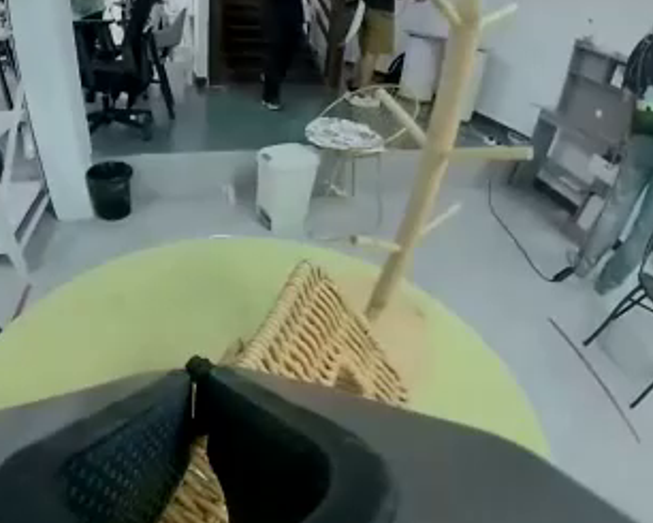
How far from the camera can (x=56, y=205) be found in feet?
4.186

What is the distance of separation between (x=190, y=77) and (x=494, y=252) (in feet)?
10.586

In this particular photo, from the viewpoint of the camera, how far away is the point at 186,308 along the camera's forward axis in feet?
1.174

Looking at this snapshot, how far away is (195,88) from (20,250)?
93.77 inches

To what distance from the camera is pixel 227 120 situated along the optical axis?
6.823 ft

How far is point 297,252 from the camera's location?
0.476m

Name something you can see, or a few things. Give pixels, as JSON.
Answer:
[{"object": "lid", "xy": [333, 323]}]

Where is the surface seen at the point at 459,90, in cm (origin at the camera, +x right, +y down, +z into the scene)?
(10.6, -12.0, 22.7)

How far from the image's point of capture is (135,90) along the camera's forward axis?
1412 millimetres

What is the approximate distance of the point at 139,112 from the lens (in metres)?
1.719

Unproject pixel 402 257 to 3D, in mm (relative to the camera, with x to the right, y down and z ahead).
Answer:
(72, -3, 321)

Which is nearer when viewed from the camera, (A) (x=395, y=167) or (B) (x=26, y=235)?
(B) (x=26, y=235)

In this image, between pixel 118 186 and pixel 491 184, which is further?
pixel 491 184

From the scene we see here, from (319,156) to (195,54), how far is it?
2424 mm

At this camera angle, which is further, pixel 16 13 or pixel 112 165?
pixel 112 165

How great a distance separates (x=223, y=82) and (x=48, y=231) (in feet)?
8.253

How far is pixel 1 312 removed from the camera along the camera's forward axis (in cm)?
88.5

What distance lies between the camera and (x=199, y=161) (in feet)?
5.430
